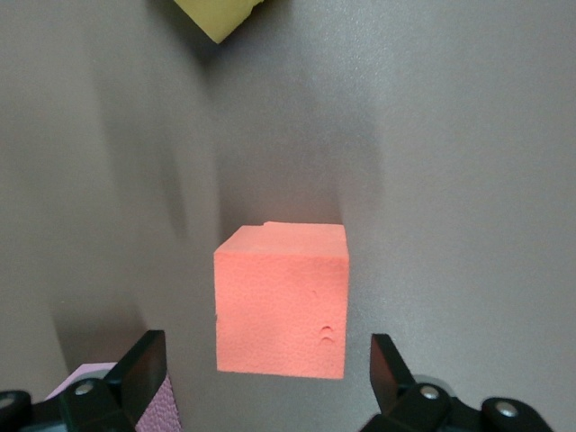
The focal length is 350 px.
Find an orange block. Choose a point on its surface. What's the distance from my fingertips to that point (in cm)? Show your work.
Where the fingertips would meet: pixel (268, 351), depth ≈ 16.4 cm
Orange block: pixel (281, 274), depth ≈ 15.3 cm
Ahead = object depth - fingertip depth = 15.3 - 16.4 = -1.1 cm
Right of the fingertips ≈ 0.6 cm
Down from the fingertips ≈ -3.9 cm
Straight-line distance = sqrt(ahead^2 + right^2 + down^2) = sqrt((-1.1)^2 + 0.6^2 + (-3.9)^2) = 4.1 cm
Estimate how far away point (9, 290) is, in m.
0.238
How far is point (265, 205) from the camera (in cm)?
21.0
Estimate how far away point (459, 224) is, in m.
0.202
